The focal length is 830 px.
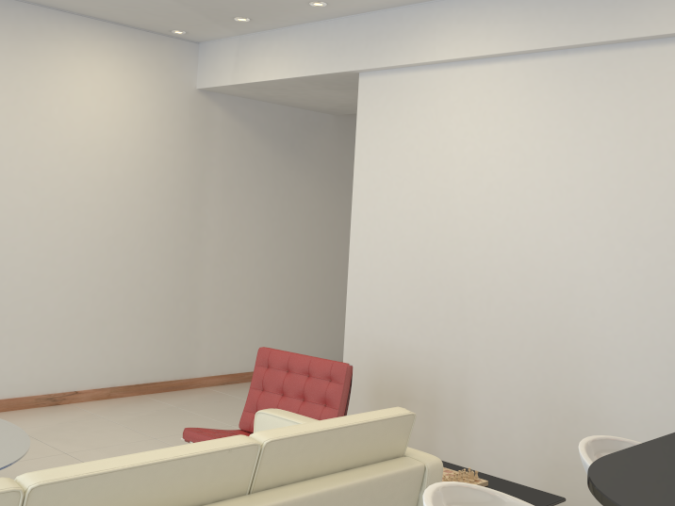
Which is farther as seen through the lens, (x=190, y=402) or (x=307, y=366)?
(x=190, y=402)

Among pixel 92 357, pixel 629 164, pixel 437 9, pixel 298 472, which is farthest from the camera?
pixel 92 357

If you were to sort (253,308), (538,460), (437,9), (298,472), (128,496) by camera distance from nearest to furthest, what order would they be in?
(128,496) → (298,472) → (538,460) → (437,9) → (253,308)

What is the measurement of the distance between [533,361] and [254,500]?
3054 mm

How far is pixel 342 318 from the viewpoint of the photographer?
30.3ft

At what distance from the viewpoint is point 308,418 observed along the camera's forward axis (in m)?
3.72

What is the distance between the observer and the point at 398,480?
309cm

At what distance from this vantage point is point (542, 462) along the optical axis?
5.27 m

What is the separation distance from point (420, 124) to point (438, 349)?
1.56 meters

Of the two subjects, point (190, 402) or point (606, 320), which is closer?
point (606, 320)

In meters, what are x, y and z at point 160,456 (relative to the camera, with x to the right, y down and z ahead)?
(-0.50, 0.57, 2.39)

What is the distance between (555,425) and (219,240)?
3.79 metres

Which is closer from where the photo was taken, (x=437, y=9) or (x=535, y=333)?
(x=535, y=333)

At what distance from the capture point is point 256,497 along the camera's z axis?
266 centimetres

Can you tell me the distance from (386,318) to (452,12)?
2.21m

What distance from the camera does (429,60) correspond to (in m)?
5.75

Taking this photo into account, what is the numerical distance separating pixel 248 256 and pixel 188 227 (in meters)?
0.80

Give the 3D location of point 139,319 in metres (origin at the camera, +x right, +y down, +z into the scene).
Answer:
(-1.73, 0.58, 7.30)

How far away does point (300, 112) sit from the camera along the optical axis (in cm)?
855

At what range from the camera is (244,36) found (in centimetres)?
710

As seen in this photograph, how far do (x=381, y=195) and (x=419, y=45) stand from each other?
3.68 feet

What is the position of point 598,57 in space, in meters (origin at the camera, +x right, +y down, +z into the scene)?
(1.56, -1.17, 5.01)

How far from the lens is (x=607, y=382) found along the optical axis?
499 centimetres
